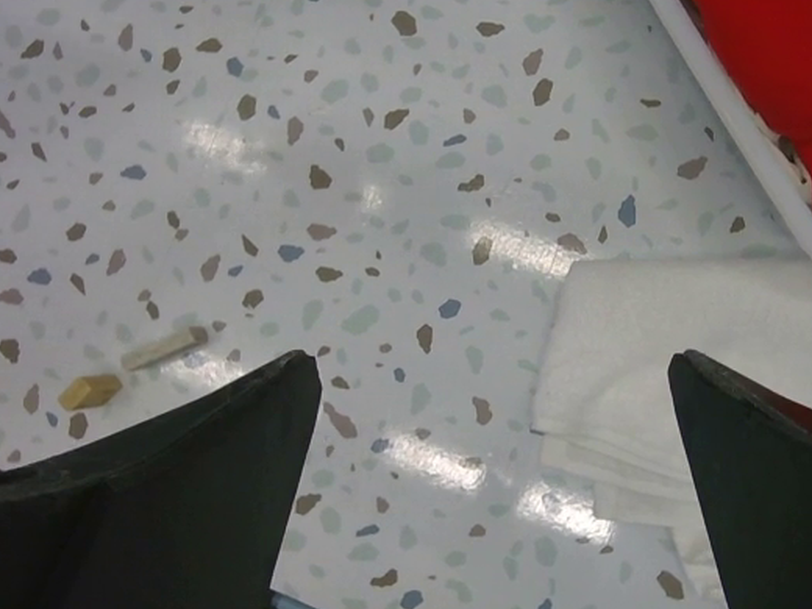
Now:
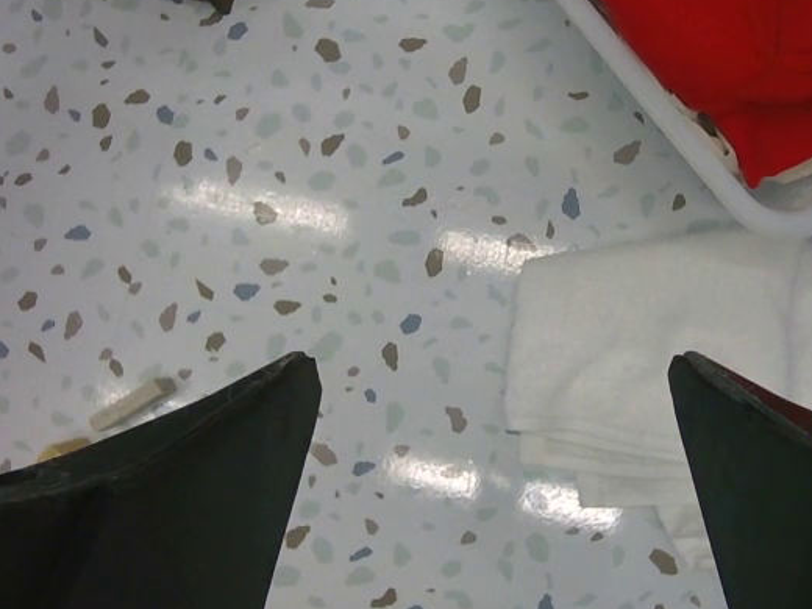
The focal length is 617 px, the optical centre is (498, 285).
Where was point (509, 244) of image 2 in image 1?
[560, 243]
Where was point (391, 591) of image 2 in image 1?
[392, 571]
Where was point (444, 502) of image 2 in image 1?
[458, 491]
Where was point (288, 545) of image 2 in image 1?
[297, 511]
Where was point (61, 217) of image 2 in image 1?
[119, 154]
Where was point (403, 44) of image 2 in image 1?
[481, 28]
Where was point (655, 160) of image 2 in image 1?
[719, 178]
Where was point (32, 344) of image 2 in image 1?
[74, 275]
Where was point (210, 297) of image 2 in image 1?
[253, 253]
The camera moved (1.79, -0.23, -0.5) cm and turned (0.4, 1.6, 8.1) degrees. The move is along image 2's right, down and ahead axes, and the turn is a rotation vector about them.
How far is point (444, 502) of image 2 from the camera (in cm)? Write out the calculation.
In image 1: (458, 491)
Lens distortion: small
Corrected for the turn = (458, 491) rotated by (-0.4, -1.6, -8.1) degrees = (470, 501)
Parallax in x = 470 - 444 = 26 px
Pixels from centre = 470 - 498 = -28 px
Depth = (focal length * move right - pixels from centre * move ahead) / parallax = (617 * 1.79 - (-28) * (-0.5)) / 26 = (1104.43 - 14) / 26 = 1090.43 / 26 = 41.9 cm
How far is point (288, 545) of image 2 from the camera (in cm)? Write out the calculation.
In image 1: (297, 511)
Lens distortion: small
Corrected for the turn = (297, 511) rotated by (-0.4, -1.6, -8.1) degrees = (312, 546)
Parallax in x = 312 - 288 = 24 px
Pixels from centre = 312 - 498 = -186 px
Depth = (focal length * move right - pixels from centre * move ahead) / parallax = (617 * 1.79 - (-186) * (-0.5)) / 24 = (1104.43 - 93) / 24 = 1011.43 / 24 = 42.1 cm
